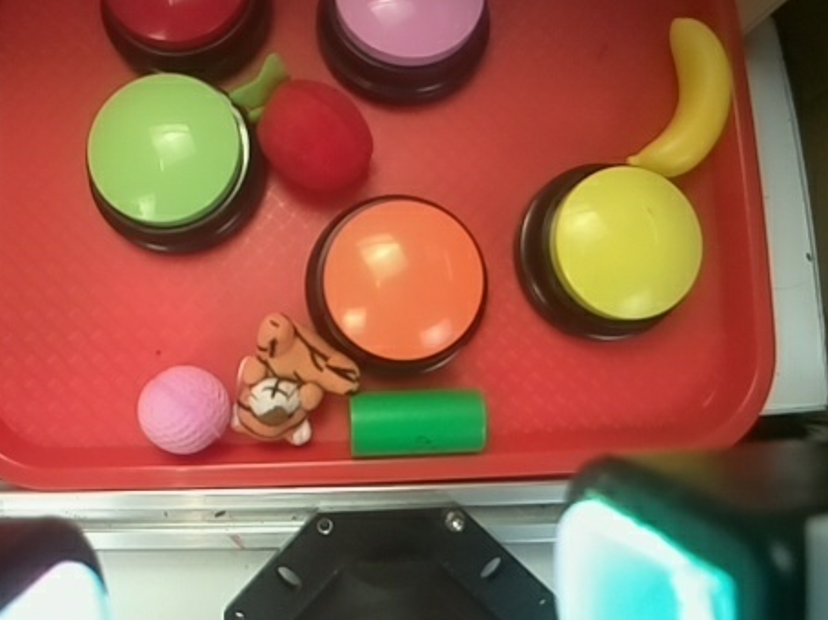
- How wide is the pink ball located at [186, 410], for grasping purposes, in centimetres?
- 4.1 cm
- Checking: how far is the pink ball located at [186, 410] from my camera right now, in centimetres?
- 26.4 cm
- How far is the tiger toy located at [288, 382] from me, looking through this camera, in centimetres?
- 27.2 cm
